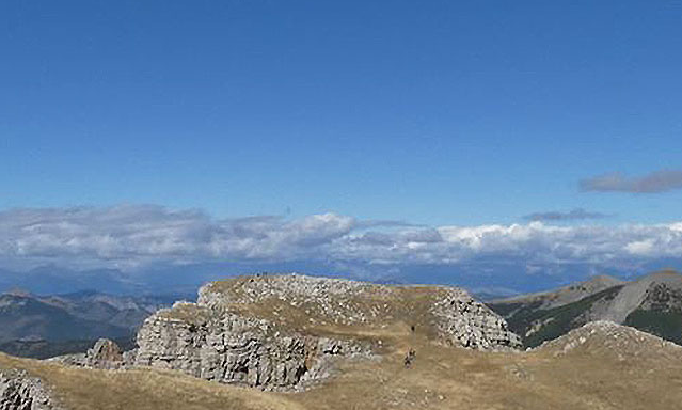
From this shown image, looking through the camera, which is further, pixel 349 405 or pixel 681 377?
pixel 681 377

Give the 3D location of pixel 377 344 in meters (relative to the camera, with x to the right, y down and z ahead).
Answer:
(3.81, 15.69, 79.51)

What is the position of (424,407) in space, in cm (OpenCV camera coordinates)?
(721, 1816, 6394)

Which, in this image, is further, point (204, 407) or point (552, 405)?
point (552, 405)

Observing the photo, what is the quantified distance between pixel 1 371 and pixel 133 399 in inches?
464

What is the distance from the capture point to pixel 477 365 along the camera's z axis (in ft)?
251

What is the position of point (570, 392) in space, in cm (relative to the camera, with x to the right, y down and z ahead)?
(2160, 1807, 7015)

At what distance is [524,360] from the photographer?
7978 cm

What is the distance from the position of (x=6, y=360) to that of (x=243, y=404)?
825 inches

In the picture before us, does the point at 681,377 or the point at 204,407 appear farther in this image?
the point at 681,377

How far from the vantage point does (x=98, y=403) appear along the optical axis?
5080 cm

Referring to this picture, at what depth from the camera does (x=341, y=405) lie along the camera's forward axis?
62.9 meters

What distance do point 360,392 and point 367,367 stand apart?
279 inches

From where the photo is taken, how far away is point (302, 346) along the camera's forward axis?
78282mm

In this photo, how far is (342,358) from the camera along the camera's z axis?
76100mm

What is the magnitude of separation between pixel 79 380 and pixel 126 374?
432cm

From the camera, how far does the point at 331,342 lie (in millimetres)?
79081

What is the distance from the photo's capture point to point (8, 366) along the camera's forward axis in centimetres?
5517

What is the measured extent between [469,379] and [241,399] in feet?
84.3

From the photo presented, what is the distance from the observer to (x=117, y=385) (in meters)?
54.2

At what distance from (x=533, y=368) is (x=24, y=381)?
166ft
